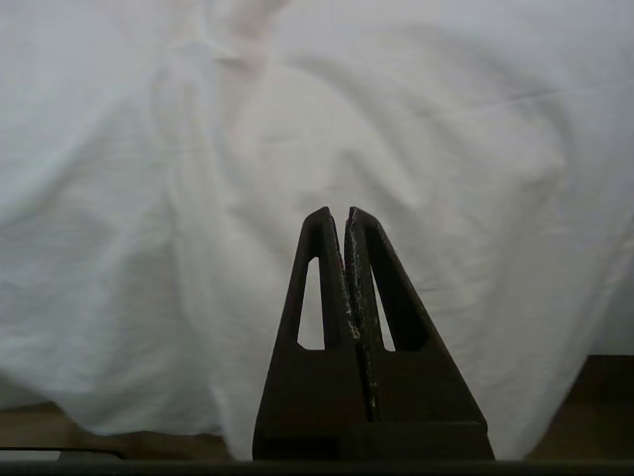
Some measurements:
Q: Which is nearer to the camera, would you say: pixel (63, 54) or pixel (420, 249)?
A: Pixel (420, 249).
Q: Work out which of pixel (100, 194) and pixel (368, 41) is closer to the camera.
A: Pixel (368, 41).
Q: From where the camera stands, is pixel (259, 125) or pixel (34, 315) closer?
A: Pixel (259, 125).
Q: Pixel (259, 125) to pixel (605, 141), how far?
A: Around 0.200 meters.
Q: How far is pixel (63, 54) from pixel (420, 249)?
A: Around 0.284 meters.
